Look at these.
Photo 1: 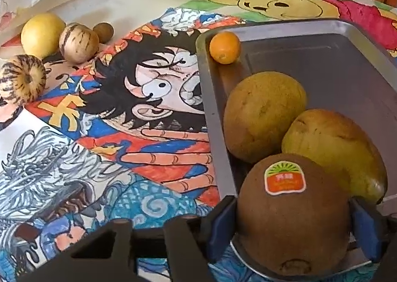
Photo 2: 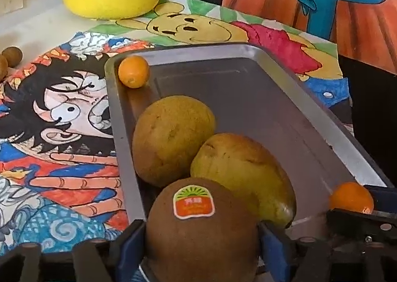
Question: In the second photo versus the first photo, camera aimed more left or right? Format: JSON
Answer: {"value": "right"}

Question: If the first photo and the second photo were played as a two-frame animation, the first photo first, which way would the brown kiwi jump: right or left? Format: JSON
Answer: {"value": "left"}

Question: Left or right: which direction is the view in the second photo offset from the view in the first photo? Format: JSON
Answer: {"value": "right"}

